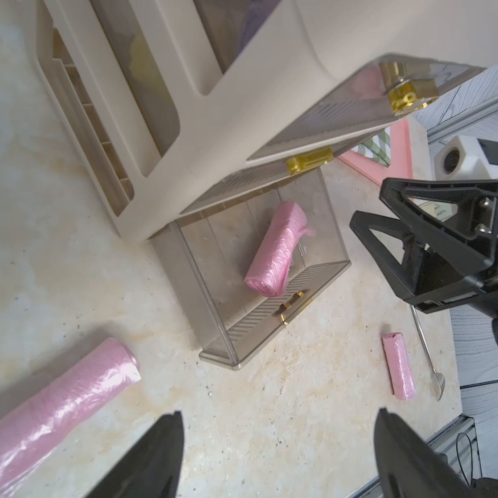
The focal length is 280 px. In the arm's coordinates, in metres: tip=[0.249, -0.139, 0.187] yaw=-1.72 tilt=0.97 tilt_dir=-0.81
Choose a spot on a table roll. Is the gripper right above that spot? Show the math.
Table roll: pixel (44, 414)
Spot straight below the gripper: (137, 377)
Gap right in the picture ≈ -0.051 m
Gap up in the picture ≈ -0.016 m
Picture right, in the arm's axes = (cos(yaw), sin(yaw)) = (cos(-1.72), sin(-1.72)) = (-0.149, -0.989)
Picture up, in the arm's axes = (-sin(yaw), cos(yaw)) = (0.989, -0.149)
Move = gap right × picture right + gap up × picture up = -0.051 × (-0.149, -0.989) + (-0.016) × (0.989, -0.149) = (-0.008, 0.053) m
New position = tip + move = (0.249, -0.139) + (-0.008, 0.053) = (0.241, -0.086) m
Length of the move = √((-0.008)² + 0.053²) = 0.054 m
Lined up (within 0.02 m)? 0.054 ≥ 0.02, so no
